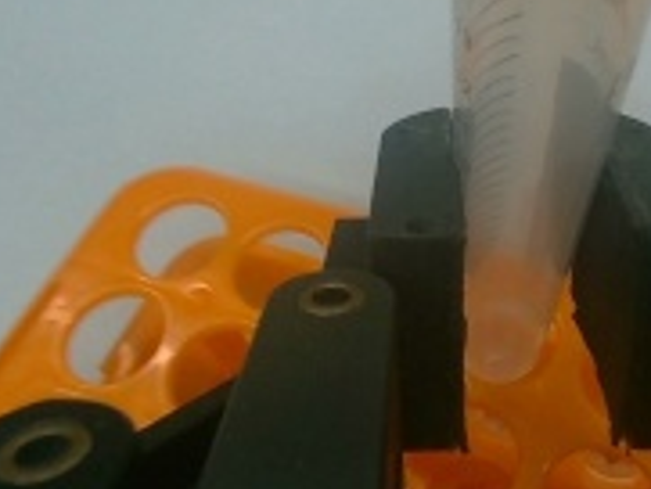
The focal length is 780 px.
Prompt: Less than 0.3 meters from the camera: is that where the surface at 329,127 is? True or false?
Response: True

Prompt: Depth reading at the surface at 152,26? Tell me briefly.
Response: 0.276 meters from the camera.

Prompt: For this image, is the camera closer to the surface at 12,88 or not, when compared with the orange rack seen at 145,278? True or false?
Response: False

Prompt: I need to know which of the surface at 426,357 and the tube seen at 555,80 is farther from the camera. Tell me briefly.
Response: The surface at 426,357 lies farther out.

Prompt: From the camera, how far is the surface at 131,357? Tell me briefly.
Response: 0.150 meters from the camera.

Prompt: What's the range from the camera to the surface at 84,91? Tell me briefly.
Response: Around 0.263 meters.

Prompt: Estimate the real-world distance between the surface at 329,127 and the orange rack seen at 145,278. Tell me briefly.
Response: Approximately 0.095 meters.

